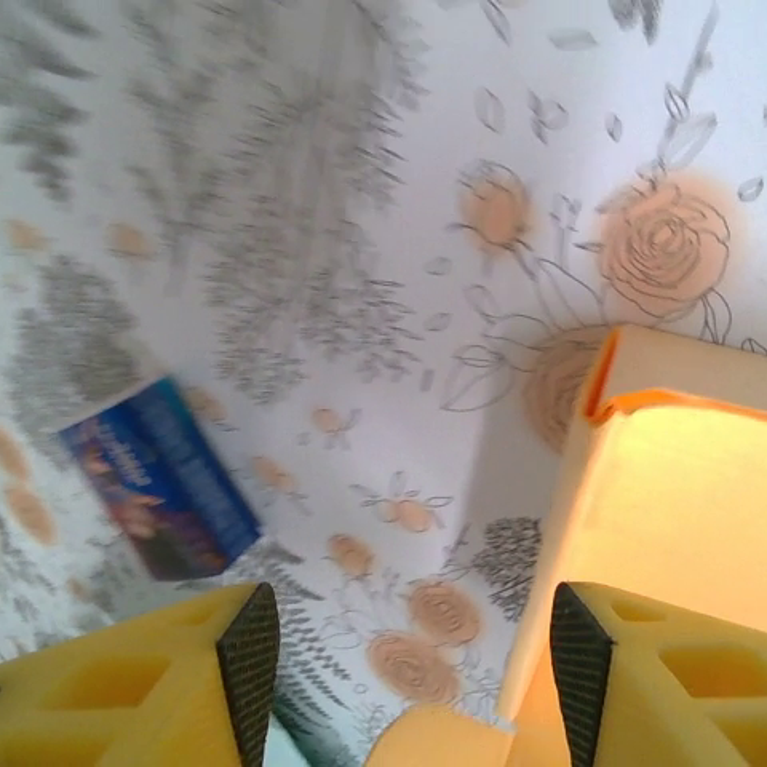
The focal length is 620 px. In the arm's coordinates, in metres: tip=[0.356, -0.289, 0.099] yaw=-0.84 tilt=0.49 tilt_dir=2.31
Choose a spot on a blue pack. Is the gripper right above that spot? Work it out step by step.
Blue pack: pixel (157, 480)
Spot straight below the gripper: (564, 385)
Error right in the image ≈ -0.132 m
Error up in the image ≈ -0.053 m
Image right, in the arm's axes = (cos(yaw), sin(yaw)) = (cos(-0.84), sin(-0.84)) = (0.667, -0.745)
Image up, in the arm's axes = (-sin(yaw), cos(yaw)) = (0.745, 0.667)
Move = error right · image right + error up · image up = -0.132 · (0.667, -0.745) + (-0.053) · (0.745, 0.667) = (-0.128, 0.063) m
Goal = tip + move = (0.356, -0.289) + (-0.128, 0.063) = (0.228, -0.226) m
Distance to move = √((-0.128)² + 0.063²) = 0.143 m
Lined up (within 0.02 m)? 0.143 ≥ 0.02, so no
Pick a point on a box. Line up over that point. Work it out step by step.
Box: pixel (748, 512)
Spot straight below the gripper: (564, 385)
Error right in the image ≈ 0.048 m
Error up in the image ≈ -0.024 m
Image right, in the arm's axes = (cos(yaw), sin(yaw)) = (cos(-0.84), sin(-0.84)) = (0.667, -0.745)
Image up, in the arm's axes = (-sin(yaw), cos(yaw)) = (0.745, 0.667)
Move = error right · image right + error up · image up = 0.048 · (0.667, -0.745) + (-0.024) · (0.745, 0.667) = (0.014, -0.052) m
Goal = tip + move = (0.356, -0.289) + (0.014, -0.052) = (0.370, -0.341) m
Distance to move = √(0.014² + (-0.052)²) = 0.054 m
Lined up before moving (within 0.02 m)? 0.054 ≥ 0.02, so no
